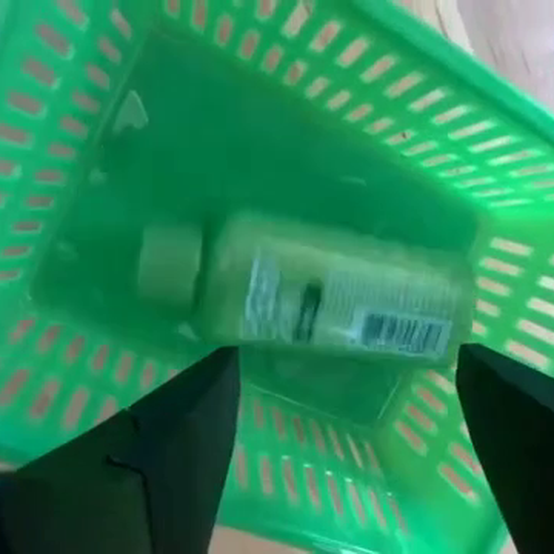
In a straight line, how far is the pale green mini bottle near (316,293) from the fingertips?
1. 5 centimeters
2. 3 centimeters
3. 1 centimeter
2.
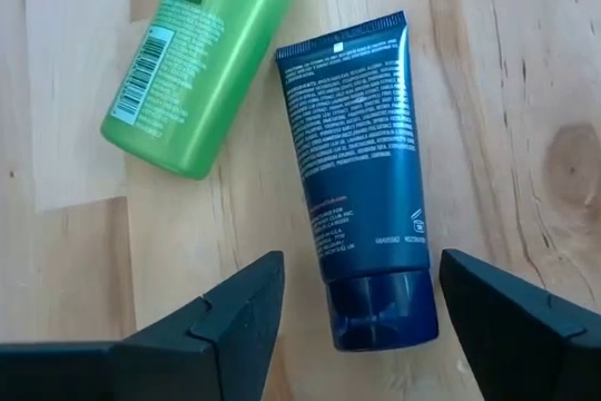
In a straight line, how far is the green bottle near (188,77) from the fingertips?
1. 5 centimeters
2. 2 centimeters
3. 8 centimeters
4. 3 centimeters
3.
